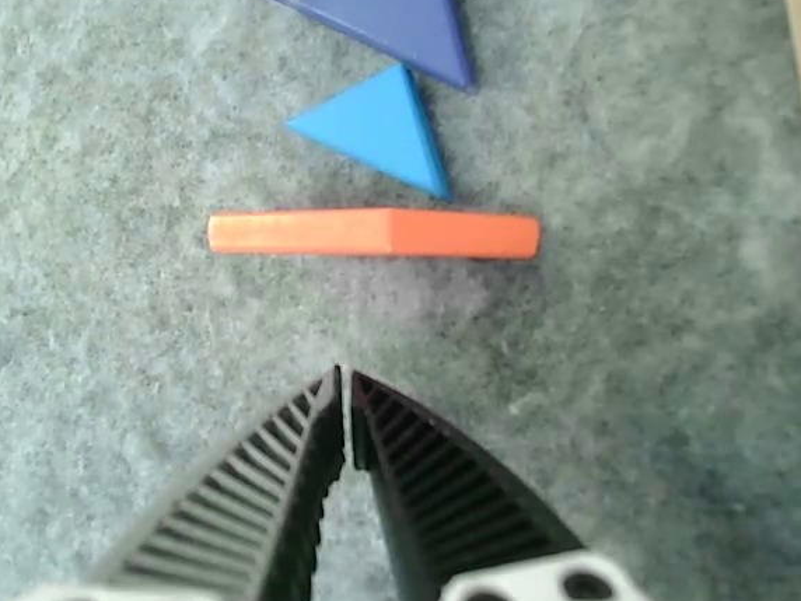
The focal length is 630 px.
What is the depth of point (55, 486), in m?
0.21
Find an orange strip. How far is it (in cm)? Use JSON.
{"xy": [374, 234], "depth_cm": 13.7}
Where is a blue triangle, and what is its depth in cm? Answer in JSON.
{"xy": [374, 125], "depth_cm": 16.6}
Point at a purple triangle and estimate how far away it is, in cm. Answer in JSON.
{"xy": [380, 3], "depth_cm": 16.6}
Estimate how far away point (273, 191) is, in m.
0.19
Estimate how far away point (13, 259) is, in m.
0.22
